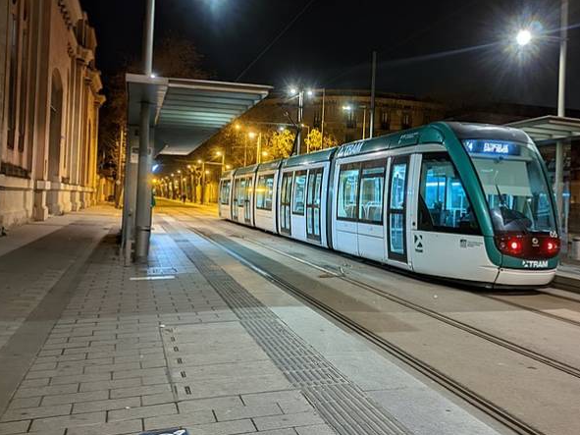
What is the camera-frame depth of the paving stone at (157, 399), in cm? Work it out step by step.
Opposite edges: (142, 402), (177, 399)
Physical span across the line of sight ≈ 28.3 cm
Span in pixels = √((177 - 142)² + (402 - 399)²) = 35 px
Focal length ≈ 590 px
Depth = focal length · physical span / span in pixels = 590 · 28.3 / 35 = 477.1 cm
